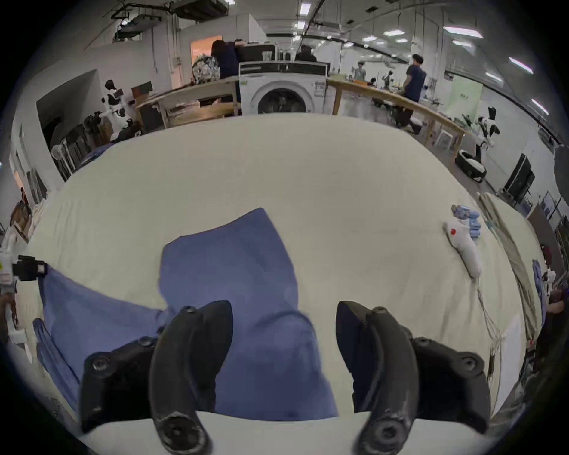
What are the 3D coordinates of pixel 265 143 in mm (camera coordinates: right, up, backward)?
(-52, 230, -433)

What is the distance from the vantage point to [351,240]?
0.779 ft

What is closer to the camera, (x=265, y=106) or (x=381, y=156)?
(x=381, y=156)

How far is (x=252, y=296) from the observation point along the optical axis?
18.4 cm

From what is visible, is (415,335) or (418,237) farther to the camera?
(418,237)

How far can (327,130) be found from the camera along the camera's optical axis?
0.528 metres

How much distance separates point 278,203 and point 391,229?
7.73 inches

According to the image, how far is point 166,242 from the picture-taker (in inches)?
8.95

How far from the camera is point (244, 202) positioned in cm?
28.2

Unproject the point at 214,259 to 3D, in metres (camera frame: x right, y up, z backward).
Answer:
(-0.092, -0.042, -0.212)

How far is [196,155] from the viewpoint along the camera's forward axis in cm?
40.1

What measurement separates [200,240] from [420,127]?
4.473 metres

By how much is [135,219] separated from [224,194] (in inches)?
7.65

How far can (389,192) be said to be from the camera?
31.3 centimetres

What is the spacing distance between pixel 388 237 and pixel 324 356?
0.197 meters

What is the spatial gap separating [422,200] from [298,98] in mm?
1115

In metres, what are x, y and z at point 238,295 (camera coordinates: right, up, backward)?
(-0.053, -0.079, -0.184)

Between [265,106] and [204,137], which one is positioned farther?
[265,106]

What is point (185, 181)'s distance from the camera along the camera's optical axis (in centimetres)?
32.6

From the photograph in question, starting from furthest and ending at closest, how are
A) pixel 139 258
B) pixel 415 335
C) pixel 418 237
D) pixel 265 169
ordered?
pixel 265 169 > pixel 418 237 > pixel 139 258 > pixel 415 335

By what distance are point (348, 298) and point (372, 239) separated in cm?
10.3

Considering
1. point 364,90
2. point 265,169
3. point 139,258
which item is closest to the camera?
point 139,258

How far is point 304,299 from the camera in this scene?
185mm
